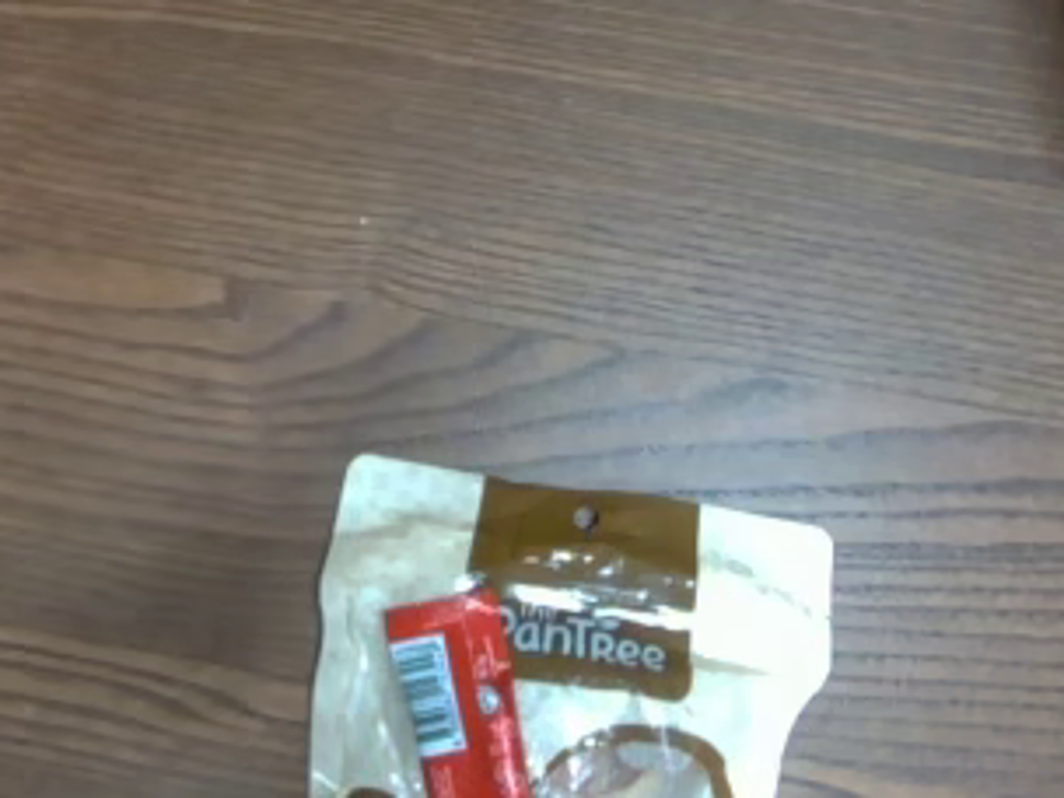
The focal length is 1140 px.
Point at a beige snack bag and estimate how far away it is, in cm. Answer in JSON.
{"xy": [663, 589], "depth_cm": 34.8}
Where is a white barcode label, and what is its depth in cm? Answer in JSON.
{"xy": [421, 656], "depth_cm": 32.7}
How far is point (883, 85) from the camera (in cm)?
39.4
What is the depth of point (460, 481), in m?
0.37
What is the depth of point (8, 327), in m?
0.38
